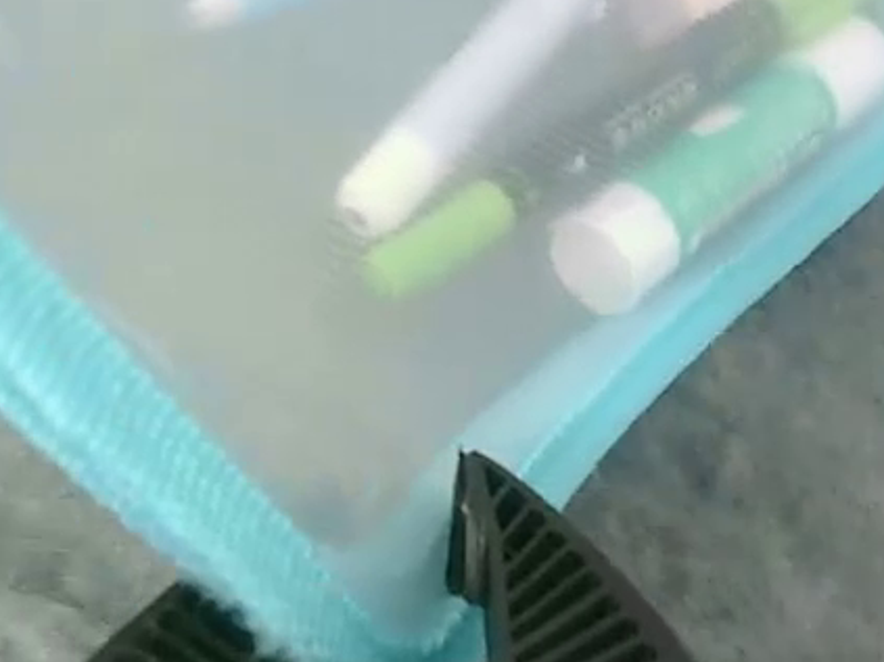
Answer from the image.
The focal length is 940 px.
Q: please estimate depth for the green glue stick at (621, 241)
Report lengths in centimeters. Reply in plain English.
A: Close to 17.6 centimeters.
Q: Any idea how wide the green glue stick at (621, 241) is (centimeters)? Reply in plain English.
A: I'd say 1.9 centimeters.
Q: At what distance from the camera does the pouch at (291, 182) appear (centimeters)? Reply in plain English.
A: Close to 15.1 centimeters.
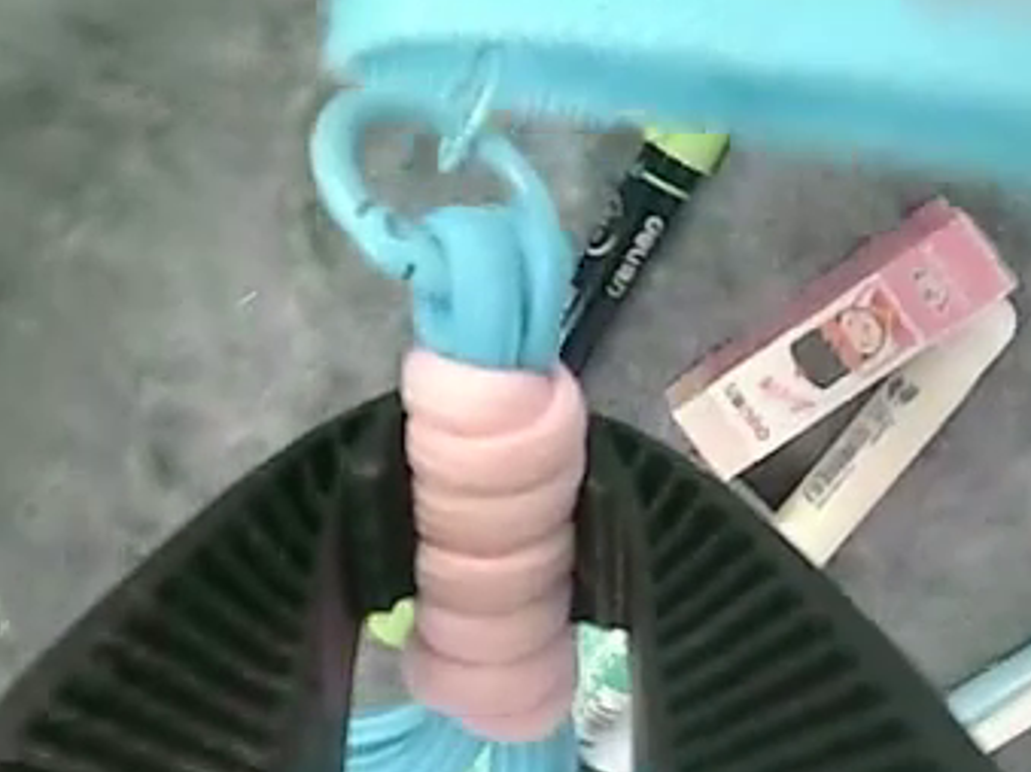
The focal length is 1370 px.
Q: please estimate depth for the black marker at (670, 168)
Report lengths in centimeters. Reply in plain English.
A: Close to 23.6 centimeters.
Q: Any idea how wide the pink ribbed charm at (494, 442) is (centimeters)? Reply in plain English.
A: I'd say 1.4 centimeters.
Q: At what distance from the camera does the pink ribbed charm at (494, 442) appear (centimeters)? Reply in plain English.
A: Close to 12.1 centimeters.
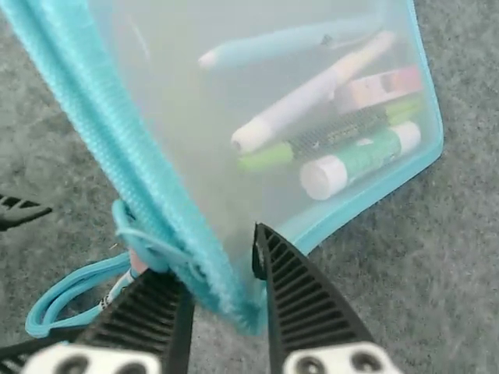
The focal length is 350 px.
Q: please estimate depth for the green glue stick at (324, 175)
Report lengths in centimeters. Reply in plain English.
A: Close to 19.4 centimeters.
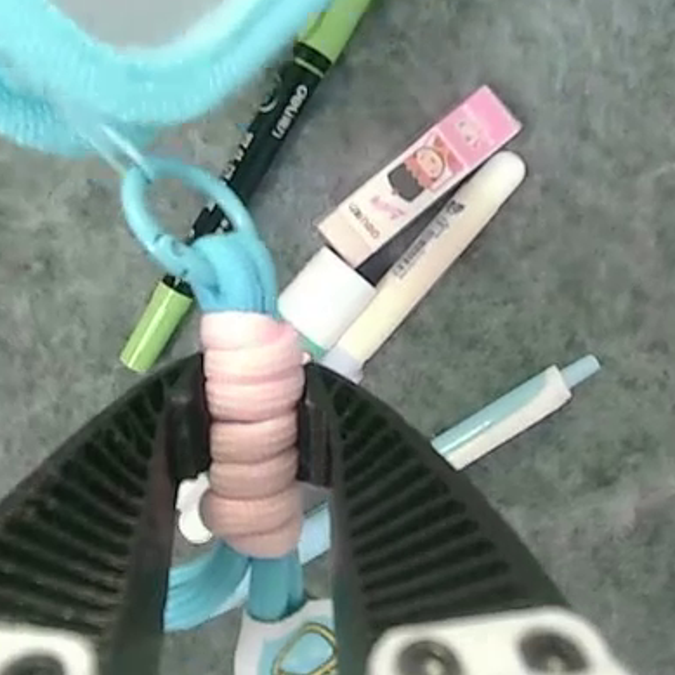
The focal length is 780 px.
Q: please estimate depth for the pink ribbed charm at (252, 349)
Report lengths in centimeters. Reply in plain English.
A: Close to 12.5 centimeters.
